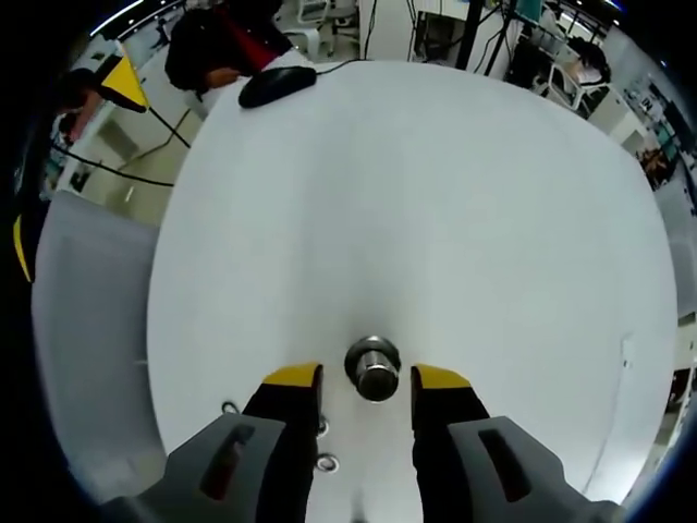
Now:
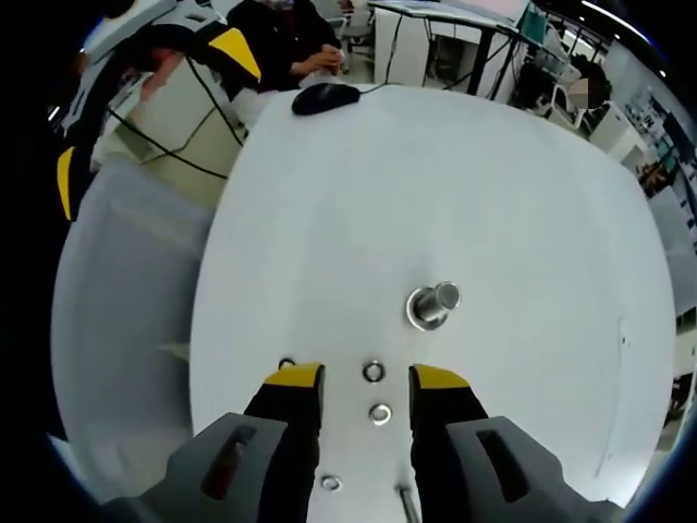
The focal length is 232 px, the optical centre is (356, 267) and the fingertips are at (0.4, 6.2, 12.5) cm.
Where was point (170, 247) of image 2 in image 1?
[122, 267]
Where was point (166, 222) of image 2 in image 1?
[114, 244]
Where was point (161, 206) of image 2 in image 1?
[108, 229]
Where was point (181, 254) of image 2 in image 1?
[133, 272]
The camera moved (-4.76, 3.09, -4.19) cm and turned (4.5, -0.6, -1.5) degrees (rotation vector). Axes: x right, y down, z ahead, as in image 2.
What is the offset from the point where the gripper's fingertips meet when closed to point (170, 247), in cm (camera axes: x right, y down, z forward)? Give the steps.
Match in image 1: (122, 267)
Lens distortion: too large to triangulate
Depth by eye ≈ 19.8 cm
Right of the camera ≈ -20.9 cm
Down from the camera ≈ -2.2 cm
Offset = (right, down, depth) - fingertips = (-20.9, -2.2, 19.8) - (0.4, 6.2, 12.5) = (-21.3, -8.4, 7.3) cm
Would the fingertips close on that exact spot? no
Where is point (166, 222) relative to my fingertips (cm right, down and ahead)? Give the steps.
Match in image 1: (114, 244)
Lens distortion: too large to triangulate
Depth by eye ≈ 19.0 cm
Right of the camera ≈ -21.2 cm
Down from the camera ≈ -4.9 cm
Offset = (right, down, depth) - fingertips = (-21.2, -4.9, 19.0) - (0.4, 6.2, 12.5) = (-21.6, -11.1, 6.5) cm
Would the fingertips close on that exact spot? no
